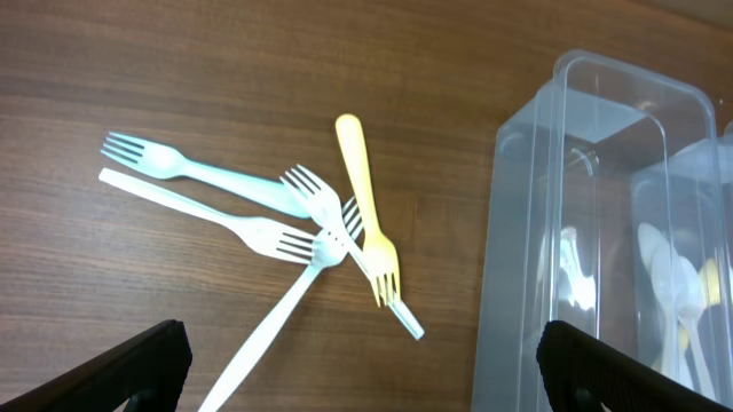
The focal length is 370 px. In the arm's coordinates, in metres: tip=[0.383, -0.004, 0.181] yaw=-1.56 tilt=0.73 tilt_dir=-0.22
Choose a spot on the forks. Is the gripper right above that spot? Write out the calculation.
Forks: pixel (326, 229)
Spot straight below the gripper: (314, 313)
Error right in the image: about 0.008 m
Error up in the image: about 0.064 m
Image right, in the arm's axes = (cos(yaw), sin(yaw)) = (cos(-1.56), sin(-1.56)) = (0.011, -1.000)
Image up, in the arm's axes = (-sin(yaw), cos(yaw)) = (1.000, 0.011)
Move = error right * image right + error up * image up = 0.008 * (0.011, -1.000) + 0.064 * (1.000, 0.011) = (0.064, -0.007) m
Target = tip + move = (0.383, -0.004) + (0.064, -0.007) = (0.447, -0.011) m
Length of the move = sqrt(0.064^2 + (-0.007)^2) = 0.064 m
Lined up (within 0.02 m)? 0.064 >= 0.02, so no
